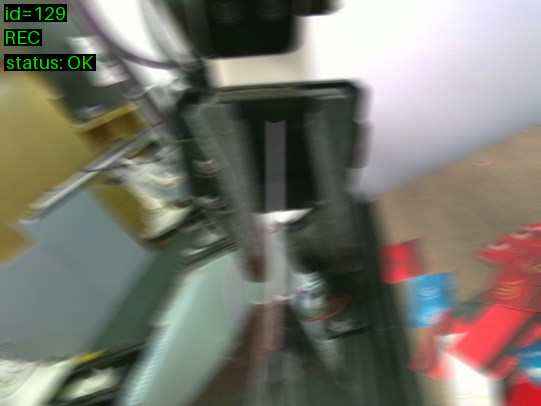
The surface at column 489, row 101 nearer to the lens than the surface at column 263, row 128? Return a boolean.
false
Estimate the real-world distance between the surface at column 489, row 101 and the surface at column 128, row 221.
around 396.7 cm
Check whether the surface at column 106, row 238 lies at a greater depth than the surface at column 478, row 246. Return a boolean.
true
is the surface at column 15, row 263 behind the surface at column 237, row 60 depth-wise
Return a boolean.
true
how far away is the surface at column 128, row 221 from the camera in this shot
around 396.7 cm
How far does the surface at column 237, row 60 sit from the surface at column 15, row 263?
around 354.3 cm
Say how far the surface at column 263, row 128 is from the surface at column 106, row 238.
around 393.3 cm
